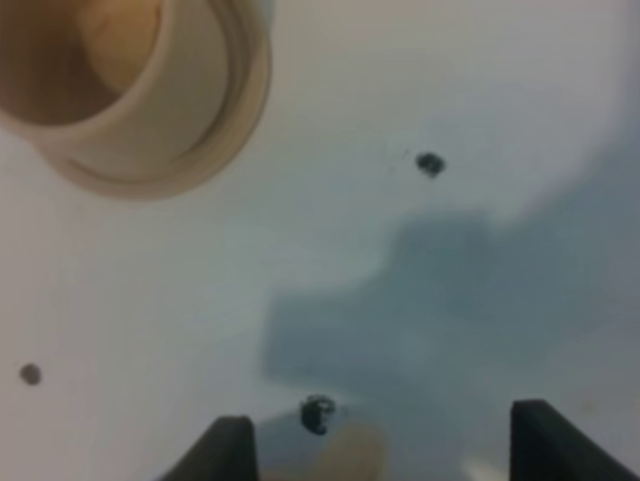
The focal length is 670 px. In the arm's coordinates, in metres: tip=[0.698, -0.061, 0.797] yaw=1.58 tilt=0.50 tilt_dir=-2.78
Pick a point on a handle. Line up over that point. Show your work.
Handle: at (342, 470)
Where the gripper would land: (402, 405)
Offset right in the image ≈ -0.015 m
Offset up in the image ≈ -0.016 m
Image right, in the arm's axes = (cos(yaw), sin(yaw)) = (cos(1.58), sin(1.58)) = (-0.009, 1.000)
Image up, in the arm's axes = (-sin(yaw), cos(yaw)) = (-1.000, -0.009)
Move = offset right × image right + offset up × image up = -0.015 × (-0.009, 1.000) + (-0.016) × (-1.000, -0.009) = (0.016, -0.015) m
Target = tip + move = (0.698, -0.061) + (0.016, -0.015) = (0.714, -0.076) m
Distance to move = √(0.016² + (-0.015)²) = 0.022 m
Already lined up (within 0.02 m)? 0.022 ≥ 0.02, so no
